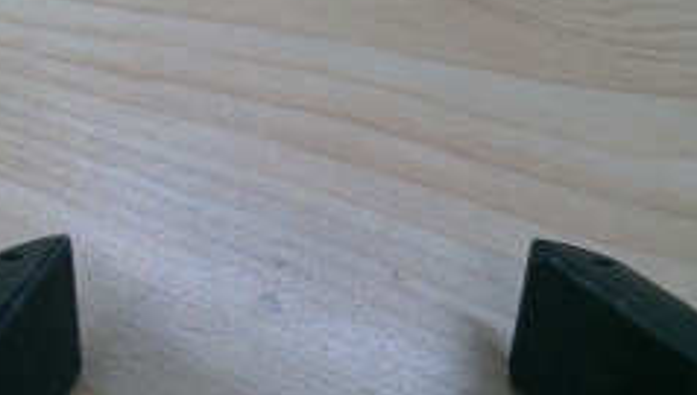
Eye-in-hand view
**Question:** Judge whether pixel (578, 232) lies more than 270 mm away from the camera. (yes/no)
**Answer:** No

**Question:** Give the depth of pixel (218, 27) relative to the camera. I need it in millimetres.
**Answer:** 140 mm

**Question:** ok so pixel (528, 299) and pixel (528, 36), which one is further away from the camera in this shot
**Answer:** Pixel (528, 36)

